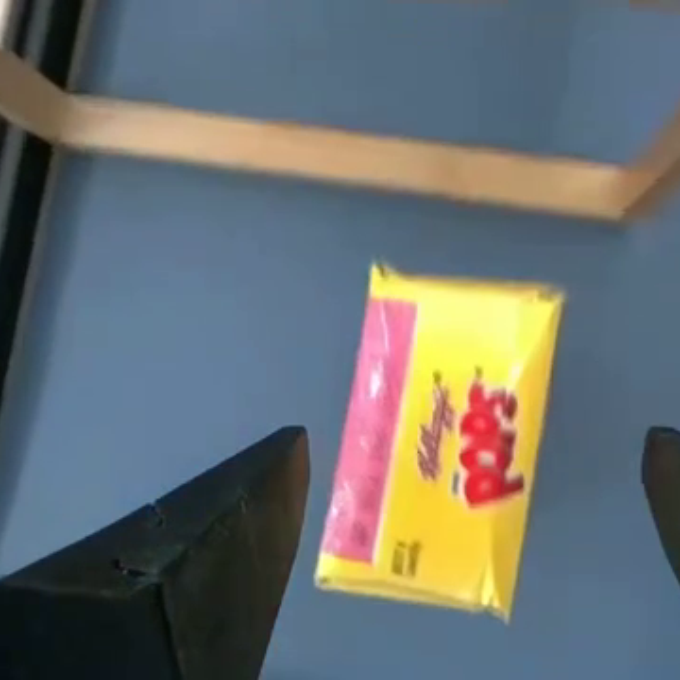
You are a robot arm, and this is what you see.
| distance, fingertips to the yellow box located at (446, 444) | 1.4 cm |
